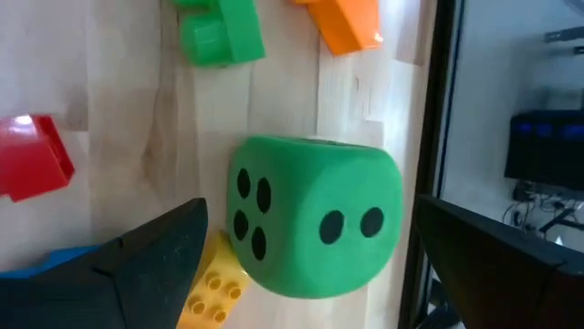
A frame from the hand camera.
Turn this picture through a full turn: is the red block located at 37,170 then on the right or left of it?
Left
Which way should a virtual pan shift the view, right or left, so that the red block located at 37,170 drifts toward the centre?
Left
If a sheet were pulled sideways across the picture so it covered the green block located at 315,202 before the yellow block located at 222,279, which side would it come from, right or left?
Right
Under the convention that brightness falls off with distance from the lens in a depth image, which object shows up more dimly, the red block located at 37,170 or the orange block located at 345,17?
The orange block
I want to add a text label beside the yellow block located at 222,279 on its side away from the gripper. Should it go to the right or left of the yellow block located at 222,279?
Left
